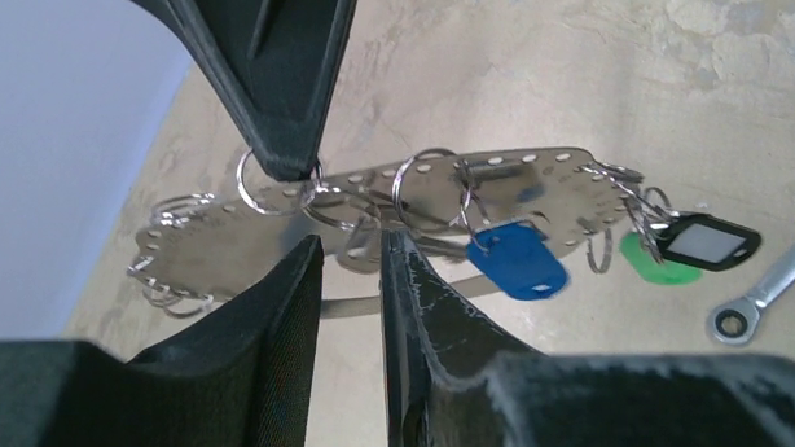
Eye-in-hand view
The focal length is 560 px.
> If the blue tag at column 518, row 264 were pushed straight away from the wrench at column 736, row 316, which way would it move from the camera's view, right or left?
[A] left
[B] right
A
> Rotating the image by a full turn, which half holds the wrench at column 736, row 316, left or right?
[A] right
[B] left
A
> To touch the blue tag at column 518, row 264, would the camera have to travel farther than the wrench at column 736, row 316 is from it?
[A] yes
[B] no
B
